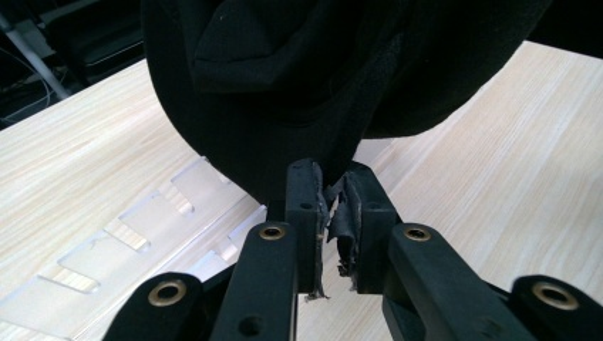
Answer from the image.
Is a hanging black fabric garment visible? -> Yes.
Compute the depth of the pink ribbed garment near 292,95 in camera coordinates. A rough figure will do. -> I can't tell, because I don't see any pink ribbed garment.
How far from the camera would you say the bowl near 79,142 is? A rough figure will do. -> I'd need a view that shows the bowl, and this one doesn't.
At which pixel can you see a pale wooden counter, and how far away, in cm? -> 499,158, 28 cm
